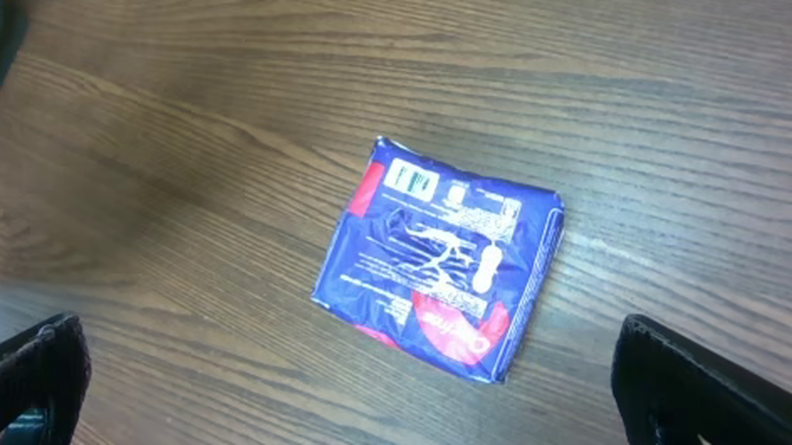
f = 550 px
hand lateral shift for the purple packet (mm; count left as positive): -60
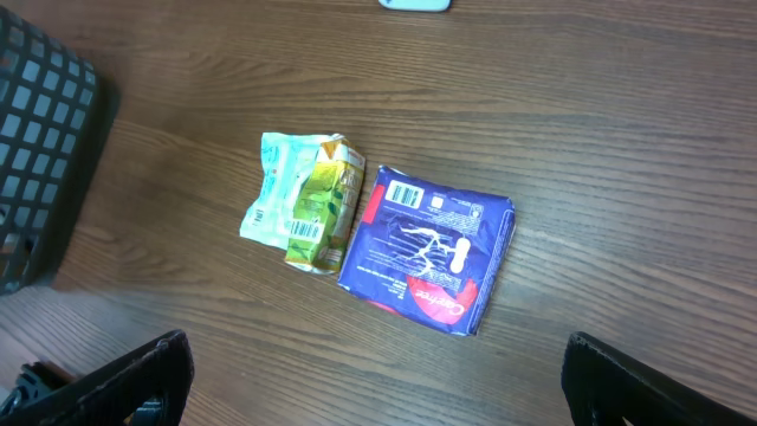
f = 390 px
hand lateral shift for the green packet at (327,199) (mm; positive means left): +49
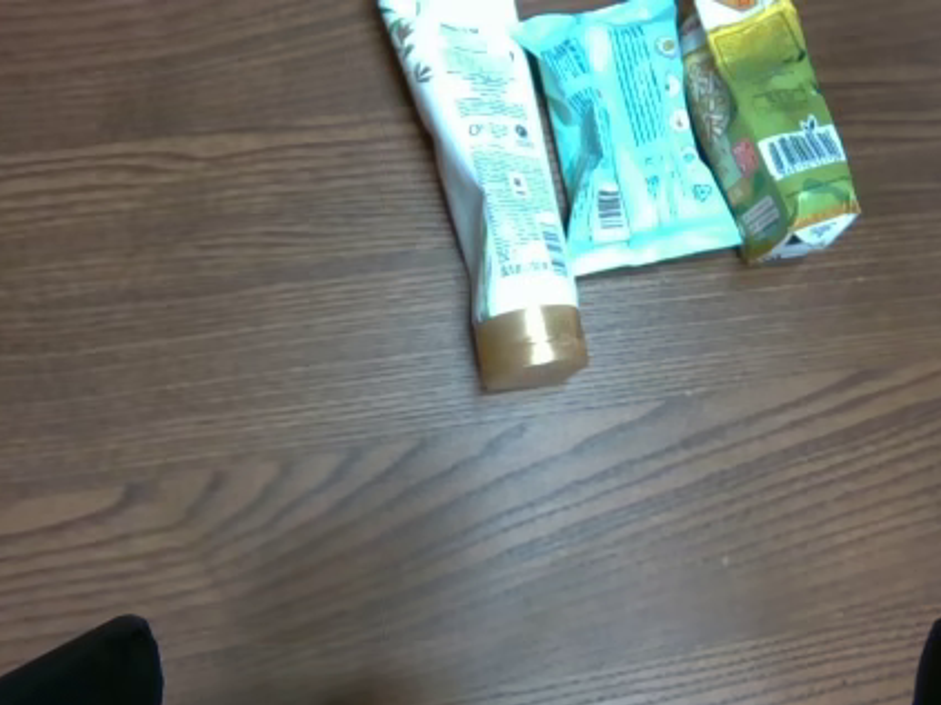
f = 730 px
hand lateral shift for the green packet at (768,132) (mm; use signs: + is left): -107
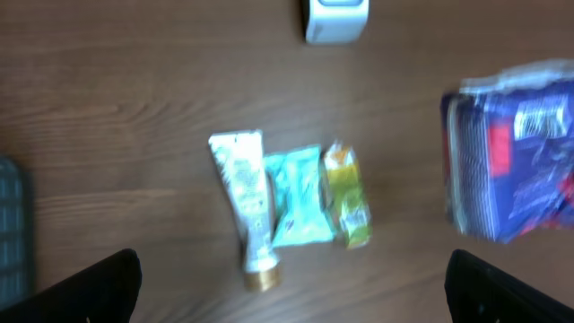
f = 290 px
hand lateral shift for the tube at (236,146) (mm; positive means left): +73
